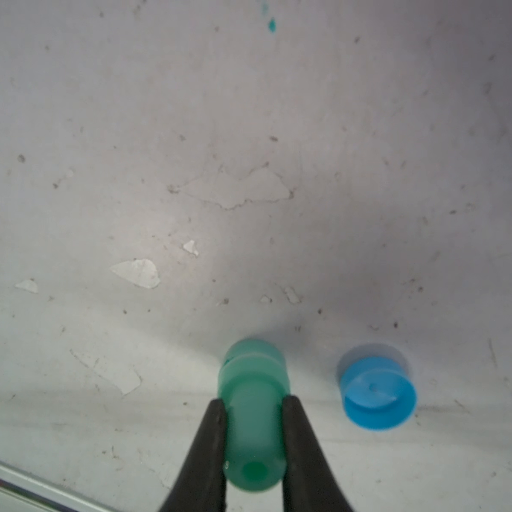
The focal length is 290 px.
* **the blue cap located at <377, 388> width across:** 2.6 centimetres
* **measured depth of the blue cap located at <377, 388>:** 11.0 centimetres
